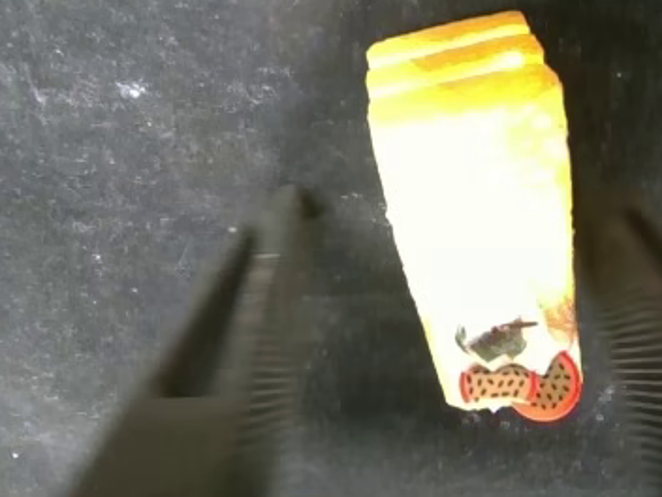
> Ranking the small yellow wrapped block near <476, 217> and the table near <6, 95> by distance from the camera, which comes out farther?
The table sits farther back.
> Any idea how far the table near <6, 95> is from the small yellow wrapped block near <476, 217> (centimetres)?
They're about 8.9 centimetres apart.
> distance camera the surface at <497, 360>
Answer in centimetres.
The camera is 9.3 centimetres from the surface at <497, 360>.
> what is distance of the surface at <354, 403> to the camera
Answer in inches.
About 6.3 inches.
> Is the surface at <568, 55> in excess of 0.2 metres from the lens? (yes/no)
No
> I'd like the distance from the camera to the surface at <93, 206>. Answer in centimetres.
Roughly 12.8 centimetres.
